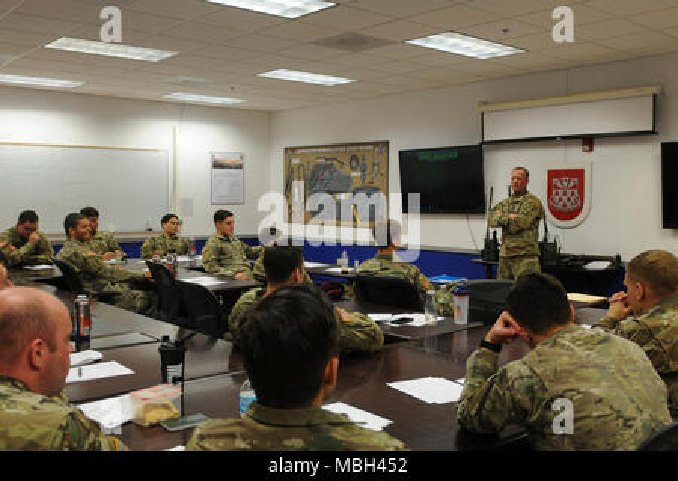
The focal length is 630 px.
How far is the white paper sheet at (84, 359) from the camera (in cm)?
266.0
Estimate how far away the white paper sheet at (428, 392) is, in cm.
227.1
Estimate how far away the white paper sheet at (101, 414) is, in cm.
202.3
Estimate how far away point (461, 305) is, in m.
3.467
